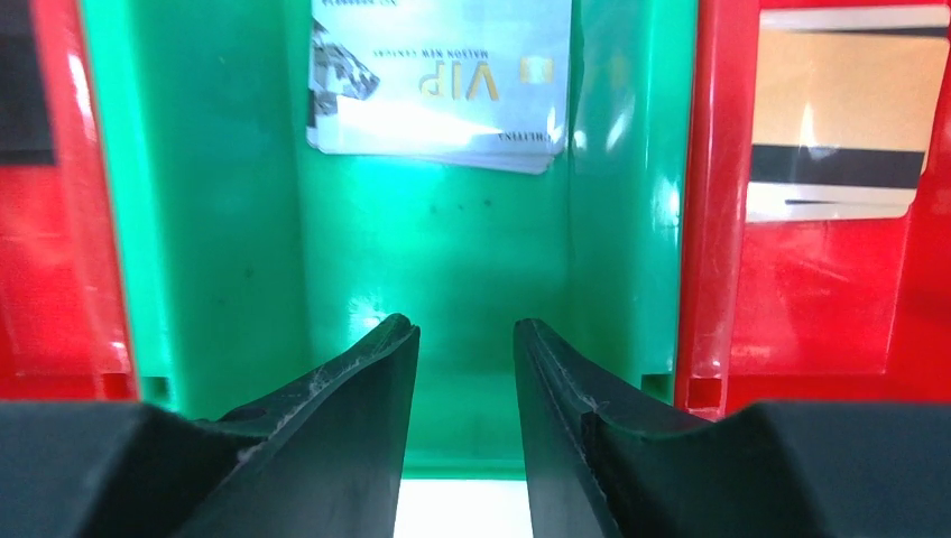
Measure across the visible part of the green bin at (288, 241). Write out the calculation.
Actual size ≈ 13.4 cm
Opposite edges: (119, 238), (680, 238)
Size in pixels = 680 - 119 = 561 px
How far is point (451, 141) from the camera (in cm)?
15.4
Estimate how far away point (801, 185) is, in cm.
16.6
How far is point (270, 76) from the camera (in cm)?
14.3
